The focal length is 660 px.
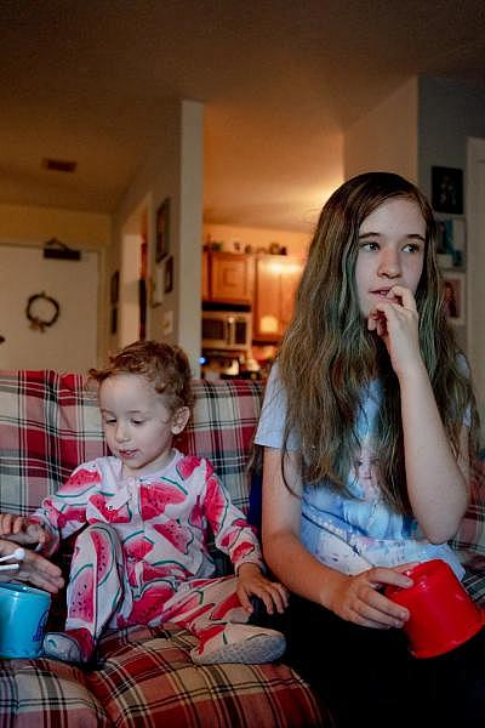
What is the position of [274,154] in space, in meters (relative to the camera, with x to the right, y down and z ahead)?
(0.24, -1.55, 4.88)

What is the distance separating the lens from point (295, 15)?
297 cm

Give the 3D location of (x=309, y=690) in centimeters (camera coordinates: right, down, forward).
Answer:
(9, 45, 92)

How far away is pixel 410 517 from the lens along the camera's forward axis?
1.04 m

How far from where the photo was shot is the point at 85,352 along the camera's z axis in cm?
645

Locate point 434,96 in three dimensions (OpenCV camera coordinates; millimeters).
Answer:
(1050, -1461, 3605)

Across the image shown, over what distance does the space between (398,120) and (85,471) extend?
3.15 meters

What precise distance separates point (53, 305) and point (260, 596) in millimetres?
5682

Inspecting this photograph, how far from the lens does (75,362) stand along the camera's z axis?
21.0 ft

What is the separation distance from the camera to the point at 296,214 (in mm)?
6473

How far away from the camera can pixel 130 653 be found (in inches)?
40.8

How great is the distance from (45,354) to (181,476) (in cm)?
523

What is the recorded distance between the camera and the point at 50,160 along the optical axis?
16.4ft

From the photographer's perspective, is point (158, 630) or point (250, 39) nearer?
point (158, 630)

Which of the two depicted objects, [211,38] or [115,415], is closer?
[115,415]

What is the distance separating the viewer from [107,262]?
6504 mm

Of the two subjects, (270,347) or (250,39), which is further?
(270,347)

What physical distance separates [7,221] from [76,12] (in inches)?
138

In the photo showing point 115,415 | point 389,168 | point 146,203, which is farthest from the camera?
point 146,203

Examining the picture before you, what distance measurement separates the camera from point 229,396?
1.53m

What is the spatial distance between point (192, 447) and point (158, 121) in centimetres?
333

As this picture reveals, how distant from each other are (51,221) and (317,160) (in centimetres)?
273

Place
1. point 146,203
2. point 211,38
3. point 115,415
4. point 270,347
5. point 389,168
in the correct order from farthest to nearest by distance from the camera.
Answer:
1. point 270,347
2. point 146,203
3. point 389,168
4. point 211,38
5. point 115,415
